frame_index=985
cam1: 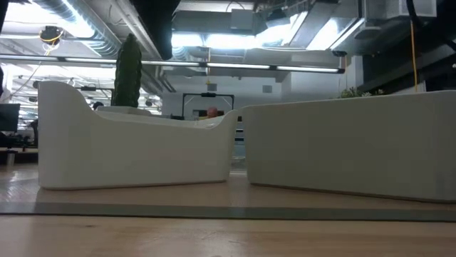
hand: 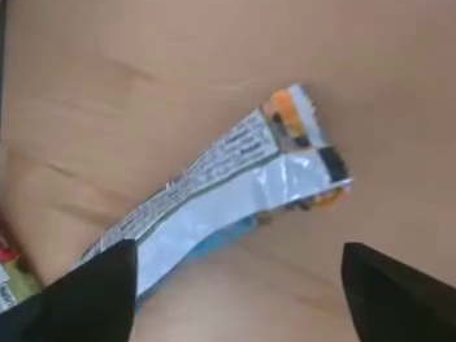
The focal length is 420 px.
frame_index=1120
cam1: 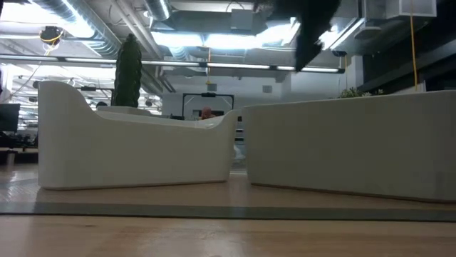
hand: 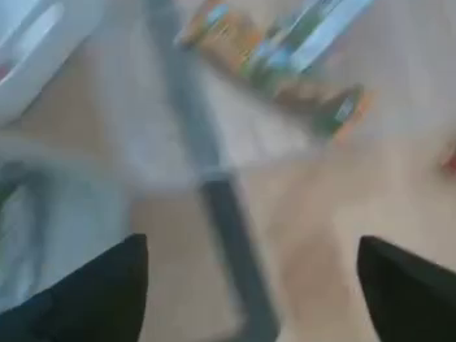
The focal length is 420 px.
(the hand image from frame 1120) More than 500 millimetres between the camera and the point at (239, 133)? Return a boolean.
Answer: False
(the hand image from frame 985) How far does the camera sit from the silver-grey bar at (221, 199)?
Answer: 129 millimetres from the camera.
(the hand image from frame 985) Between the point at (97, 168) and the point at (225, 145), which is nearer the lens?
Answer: The point at (225, 145), by the look of it.
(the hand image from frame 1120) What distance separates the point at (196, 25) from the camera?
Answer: Roughly 287 millimetres.
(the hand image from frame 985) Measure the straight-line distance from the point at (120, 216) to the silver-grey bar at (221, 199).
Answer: Just about 63 millimetres.
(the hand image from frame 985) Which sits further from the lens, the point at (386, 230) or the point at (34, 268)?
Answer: Farther: the point at (34, 268)
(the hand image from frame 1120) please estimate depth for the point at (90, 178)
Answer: Roughly 289 millimetres.
